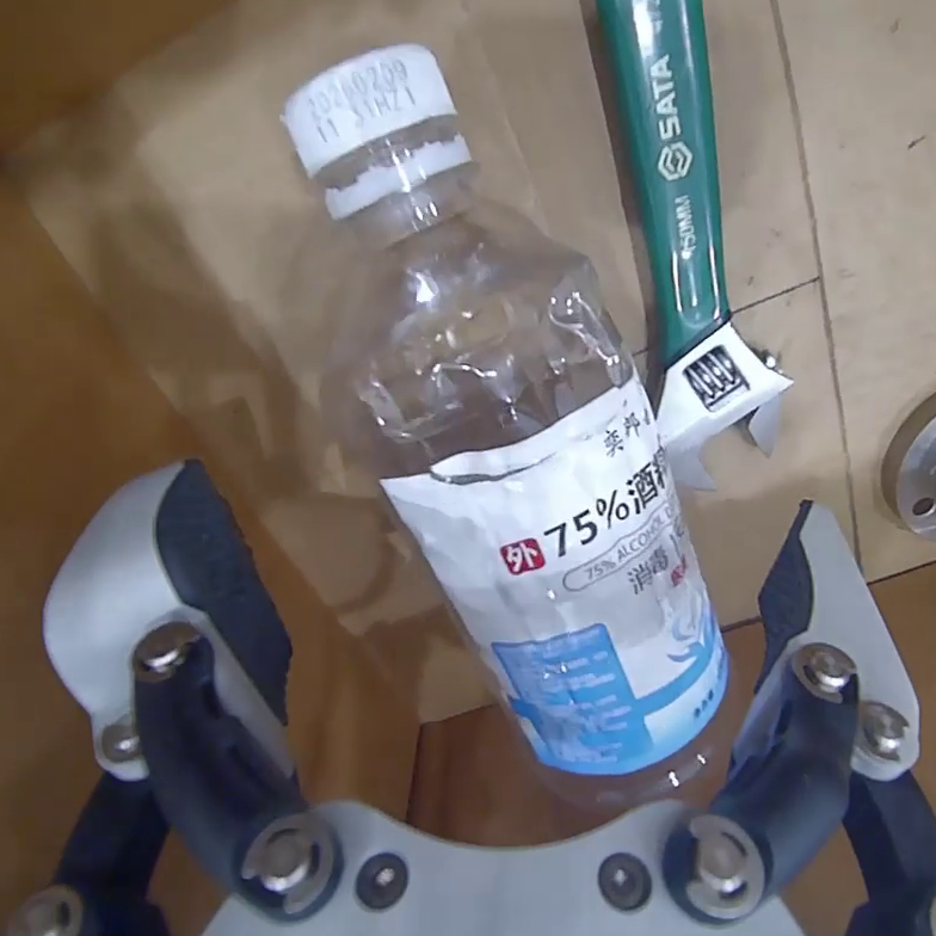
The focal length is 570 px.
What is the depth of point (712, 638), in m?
0.137
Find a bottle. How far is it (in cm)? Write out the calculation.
Pixel: (480, 379)
Edge pixels: (381, 480), (635, 373)
Apparent size = √((635 − 381)² + (480 − 373)²) = 276 px
True size ≈ 5.2 cm
Distance = focal length × true size / apparent size = 570 × 5.2 / 276 = 10.7 cm
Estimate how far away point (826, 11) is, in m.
0.116
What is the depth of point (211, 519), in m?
0.094
